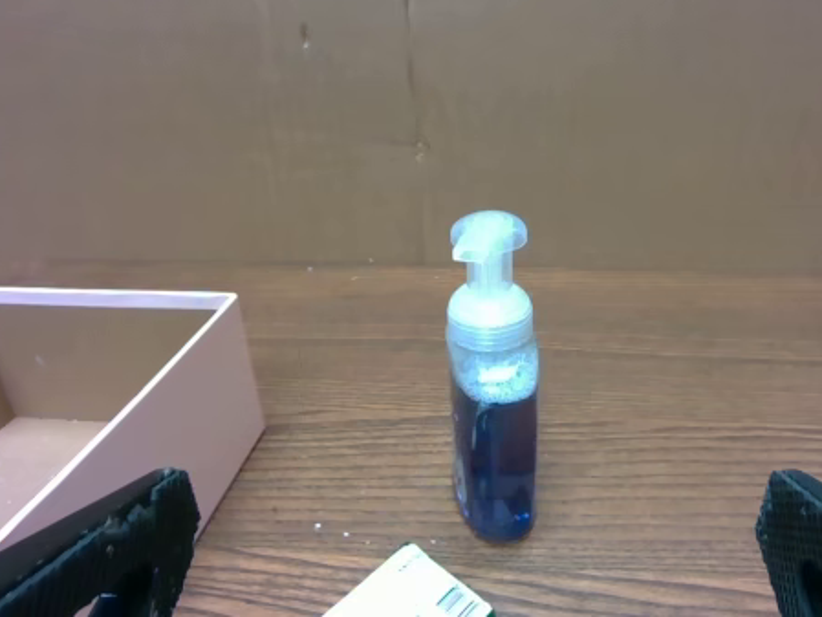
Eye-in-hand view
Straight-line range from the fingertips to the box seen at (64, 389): 42 cm.
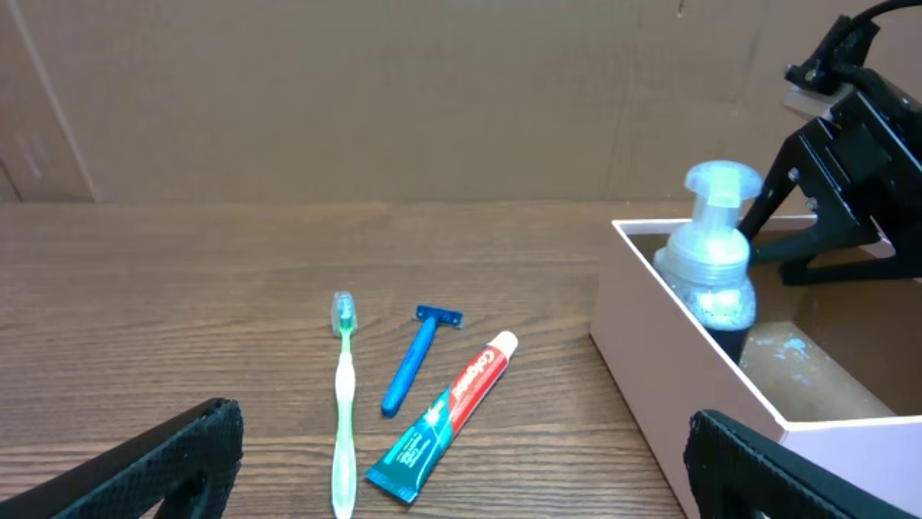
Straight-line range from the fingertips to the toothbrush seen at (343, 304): 30 cm.
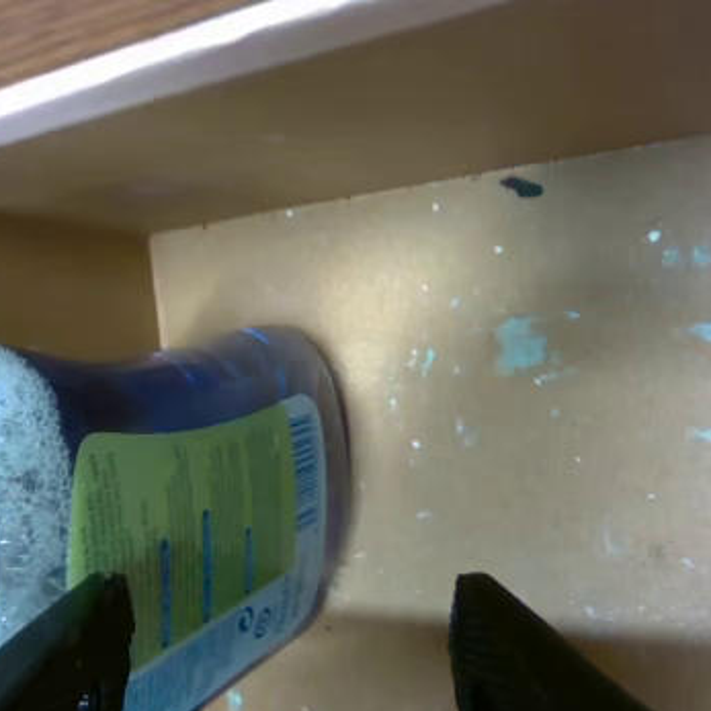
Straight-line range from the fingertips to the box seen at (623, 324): 10 cm.
